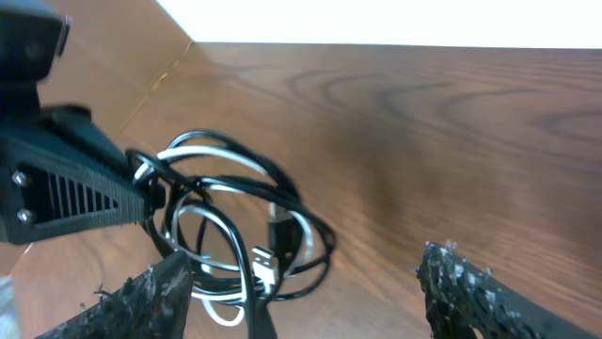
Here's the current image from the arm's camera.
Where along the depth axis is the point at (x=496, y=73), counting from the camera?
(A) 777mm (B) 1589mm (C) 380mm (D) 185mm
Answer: C
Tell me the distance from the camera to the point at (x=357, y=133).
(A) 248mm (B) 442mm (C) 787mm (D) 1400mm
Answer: B
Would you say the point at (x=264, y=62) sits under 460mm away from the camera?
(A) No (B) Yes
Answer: A
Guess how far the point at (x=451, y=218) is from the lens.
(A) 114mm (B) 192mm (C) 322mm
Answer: C
